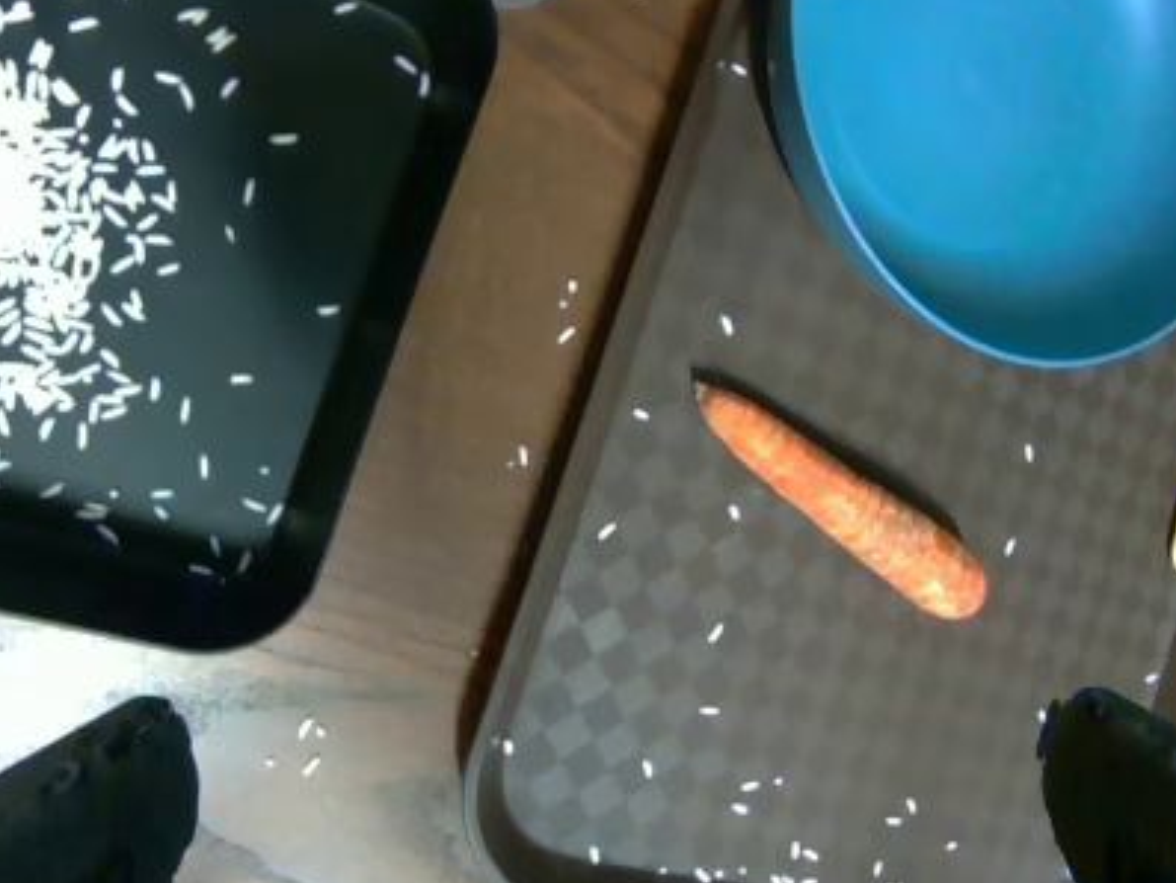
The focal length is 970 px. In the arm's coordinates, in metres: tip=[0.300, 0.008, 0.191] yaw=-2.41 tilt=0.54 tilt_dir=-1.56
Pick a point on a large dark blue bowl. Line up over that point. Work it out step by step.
Large dark blue bowl: at (1035, 37)
Where the gripper would land: (354, 480)
Error right in the picture: about 0.241 m
Error up in the picture: about 0.155 m
Picture right, in the arm's axes = (cos(yaw), sin(yaw)) = (cos(-2.41), sin(-2.41)) = (-0.744, -0.668)
Picture up, in the arm's axes = (-sin(yaw), cos(yaw)) = (0.668, -0.744)
Move = error right * picture right + error up * picture up = 0.241 * (-0.744, -0.668) + 0.155 * (0.668, -0.744) = (-0.076, -0.276) m
New position = tip + move = (0.300, 0.008) + (-0.076, -0.276) = (0.224, -0.268) m
Length of the move = sqrt((-0.076)^2 + (-0.276)^2) = 0.286 m
Lined up to begin with (within 0.02 m)? 0.286 >= 0.02, so no
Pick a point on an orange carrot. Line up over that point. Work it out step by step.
Orange carrot: at (857, 511)
Where the gripper would land: (354, 480)
Error right in the picture: about 0.164 m
Error up in the picture: about -0.015 m
Picture right, in the arm's axes = (cos(yaw), sin(yaw)) = (cos(-2.41), sin(-2.41)) = (-0.744, -0.668)
Picture up, in the arm's axes = (-sin(yaw), cos(yaw)) = (0.668, -0.744)
Move = error right * picture right + error up * picture up = 0.164 * (-0.744, -0.668) + (-0.015) * (0.668, -0.744) = (-0.132, -0.098) m
New position = tip + move = (0.300, 0.008) + (-0.132, -0.098) = (0.168, -0.090) m
Length of the move = sqrt((-0.132)^2 + (-0.098)^2) = 0.164 m
Lined up to begin with (within 0.02 m)? 0.164 >= 0.02, so no
